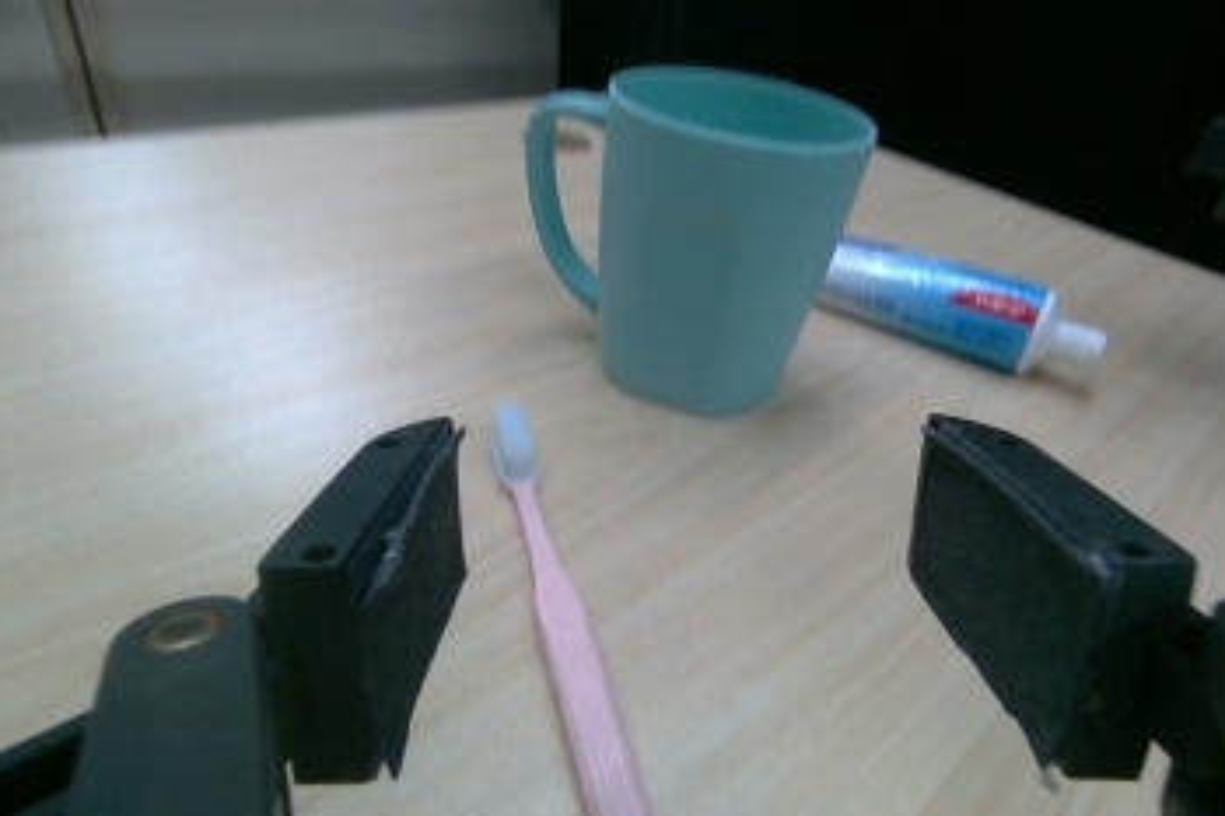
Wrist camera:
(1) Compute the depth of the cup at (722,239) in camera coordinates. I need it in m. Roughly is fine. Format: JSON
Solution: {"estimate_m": 0.23}
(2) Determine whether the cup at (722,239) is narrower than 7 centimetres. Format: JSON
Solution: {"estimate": false}
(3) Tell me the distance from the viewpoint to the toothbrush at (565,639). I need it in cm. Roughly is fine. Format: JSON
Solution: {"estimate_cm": 19}
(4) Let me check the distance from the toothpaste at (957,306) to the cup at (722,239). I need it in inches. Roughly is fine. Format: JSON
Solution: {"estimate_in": 6}
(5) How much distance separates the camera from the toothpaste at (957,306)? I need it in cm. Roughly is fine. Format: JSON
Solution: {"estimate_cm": 33}
